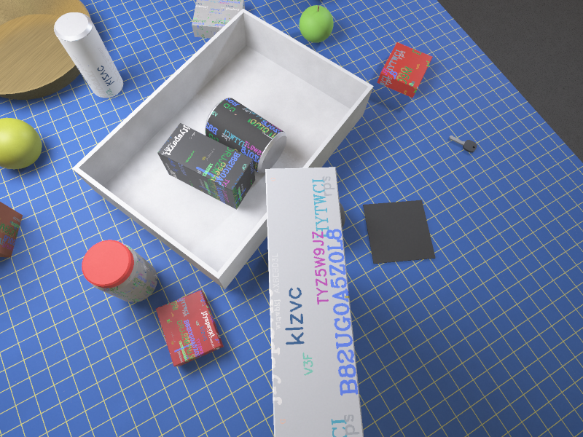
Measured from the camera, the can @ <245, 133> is twenty-three inches away.
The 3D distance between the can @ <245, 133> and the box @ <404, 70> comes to thirteen inches.
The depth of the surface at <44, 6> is twenty-eight inches.
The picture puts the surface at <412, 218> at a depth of twenty-four inches.
